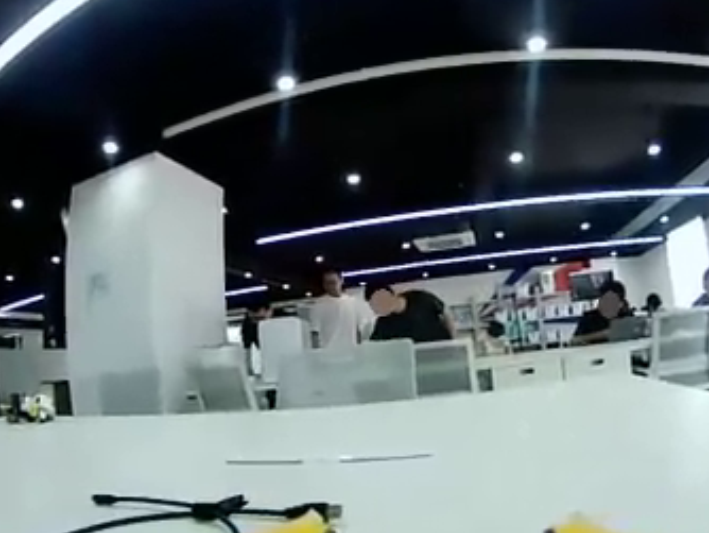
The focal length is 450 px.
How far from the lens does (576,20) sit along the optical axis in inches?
95.85

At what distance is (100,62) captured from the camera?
252.9cm

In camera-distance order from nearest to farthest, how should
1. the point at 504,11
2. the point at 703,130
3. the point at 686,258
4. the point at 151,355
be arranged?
the point at 504,11 < the point at 151,355 < the point at 703,130 < the point at 686,258

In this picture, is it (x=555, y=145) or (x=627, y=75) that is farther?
(x=555, y=145)

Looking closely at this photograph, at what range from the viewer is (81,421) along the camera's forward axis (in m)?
1.207

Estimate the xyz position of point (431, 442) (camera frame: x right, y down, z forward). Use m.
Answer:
(0.102, 0.242, 0.574)

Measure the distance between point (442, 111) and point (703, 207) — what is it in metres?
4.288

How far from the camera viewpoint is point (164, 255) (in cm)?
318.4

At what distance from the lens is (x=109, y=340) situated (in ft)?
9.845

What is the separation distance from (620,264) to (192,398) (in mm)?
5276

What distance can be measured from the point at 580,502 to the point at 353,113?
3747 millimetres

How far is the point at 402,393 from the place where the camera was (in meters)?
1.210

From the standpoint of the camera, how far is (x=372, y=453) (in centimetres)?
56.0

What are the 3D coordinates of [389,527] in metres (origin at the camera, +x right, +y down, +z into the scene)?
(0.020, 0.197, 0.297)

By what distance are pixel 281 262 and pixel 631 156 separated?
4.609m

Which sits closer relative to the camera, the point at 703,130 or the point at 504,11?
the point at 504,11

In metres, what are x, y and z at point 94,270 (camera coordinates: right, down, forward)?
(-2.087, -0.022, 3.136)

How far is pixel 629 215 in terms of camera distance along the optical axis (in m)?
5.056

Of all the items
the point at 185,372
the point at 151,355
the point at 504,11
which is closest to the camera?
the point at 504,11

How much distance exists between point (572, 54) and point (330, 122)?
2.103 meters

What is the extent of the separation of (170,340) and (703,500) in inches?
131.03

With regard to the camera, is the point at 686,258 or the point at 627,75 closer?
the point at 627,75

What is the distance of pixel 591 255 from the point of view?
5230 mm
